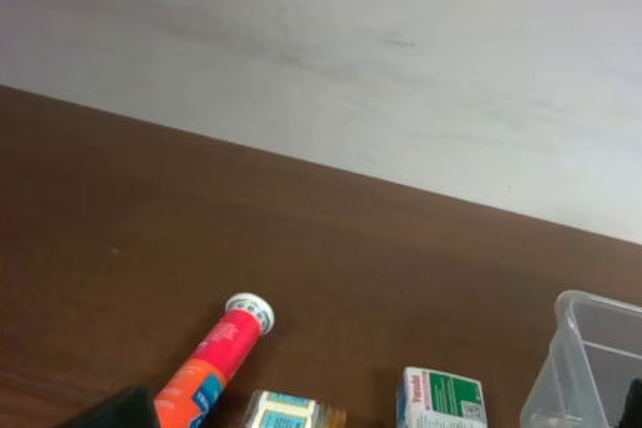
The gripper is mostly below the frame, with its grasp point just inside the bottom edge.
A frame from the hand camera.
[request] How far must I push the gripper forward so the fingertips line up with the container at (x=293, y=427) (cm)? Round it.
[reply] 10 cm
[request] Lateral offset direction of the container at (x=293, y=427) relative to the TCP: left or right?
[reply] left
